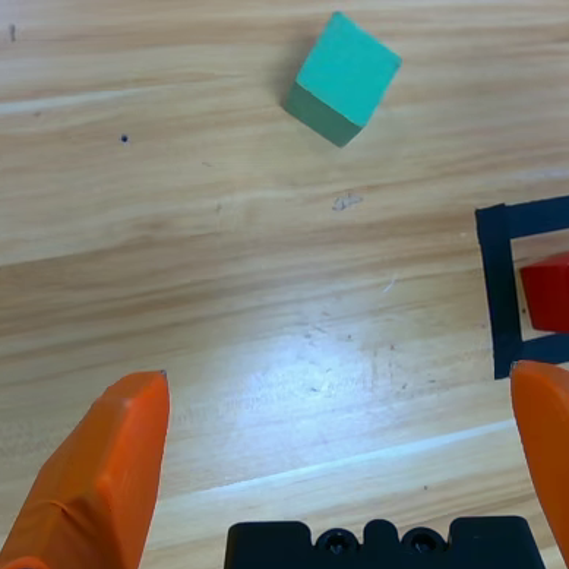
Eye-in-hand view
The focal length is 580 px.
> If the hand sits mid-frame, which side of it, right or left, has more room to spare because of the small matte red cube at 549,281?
left
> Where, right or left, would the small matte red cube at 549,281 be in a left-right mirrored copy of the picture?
left
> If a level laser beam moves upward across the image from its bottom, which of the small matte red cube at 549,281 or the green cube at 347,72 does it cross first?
the small matte red cube
